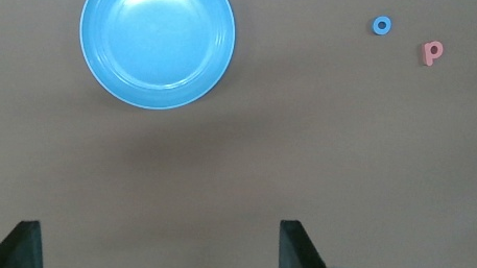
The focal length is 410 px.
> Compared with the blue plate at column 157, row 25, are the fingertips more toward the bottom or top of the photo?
Bottom
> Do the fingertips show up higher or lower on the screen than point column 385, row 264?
Higher
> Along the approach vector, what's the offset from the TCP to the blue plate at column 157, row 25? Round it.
0.38 m
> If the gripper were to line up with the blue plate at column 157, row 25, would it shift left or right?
Left
